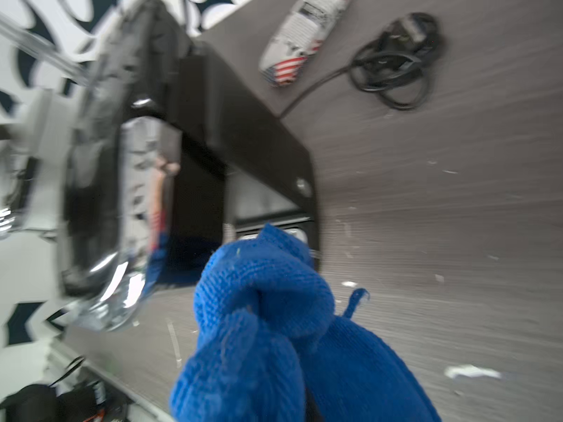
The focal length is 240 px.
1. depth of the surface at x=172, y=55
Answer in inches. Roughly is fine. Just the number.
6
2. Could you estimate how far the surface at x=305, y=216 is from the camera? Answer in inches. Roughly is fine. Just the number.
11
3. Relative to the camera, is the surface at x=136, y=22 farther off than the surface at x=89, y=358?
Nope
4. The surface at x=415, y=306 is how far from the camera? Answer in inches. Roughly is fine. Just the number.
9
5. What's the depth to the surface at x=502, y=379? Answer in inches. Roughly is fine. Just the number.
8
